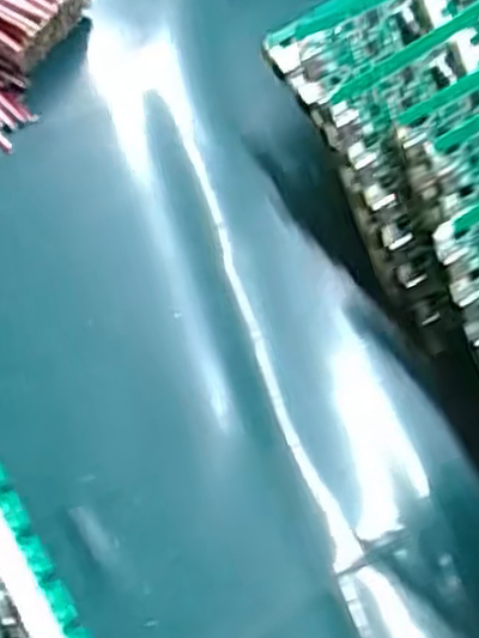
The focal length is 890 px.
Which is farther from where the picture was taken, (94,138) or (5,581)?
(94,138)

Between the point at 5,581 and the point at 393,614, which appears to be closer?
the point at 5,581

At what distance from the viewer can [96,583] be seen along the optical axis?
29.8 centimetres

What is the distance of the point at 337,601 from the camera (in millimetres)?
316

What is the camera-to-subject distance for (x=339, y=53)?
0.995 feet

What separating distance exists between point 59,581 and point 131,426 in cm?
5.5

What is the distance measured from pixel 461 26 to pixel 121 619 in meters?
0.22

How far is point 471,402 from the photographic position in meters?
0.33

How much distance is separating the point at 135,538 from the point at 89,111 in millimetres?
154

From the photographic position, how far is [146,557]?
304mm

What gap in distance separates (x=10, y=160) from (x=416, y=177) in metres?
0.14

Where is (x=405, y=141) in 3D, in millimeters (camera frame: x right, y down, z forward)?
(53, -58, 294)

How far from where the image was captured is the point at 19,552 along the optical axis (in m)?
0.29

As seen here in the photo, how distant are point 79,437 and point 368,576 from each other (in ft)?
0.35

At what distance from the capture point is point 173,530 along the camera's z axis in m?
0.31

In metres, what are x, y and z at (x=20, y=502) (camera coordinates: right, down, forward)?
(-0.073, 0.061, 0.296)

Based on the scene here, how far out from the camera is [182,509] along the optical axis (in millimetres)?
311

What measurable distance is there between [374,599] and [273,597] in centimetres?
3.4

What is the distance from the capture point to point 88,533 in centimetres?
30.1

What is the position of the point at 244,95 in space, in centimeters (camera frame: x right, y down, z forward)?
(0.2, -9.3, 36.5)
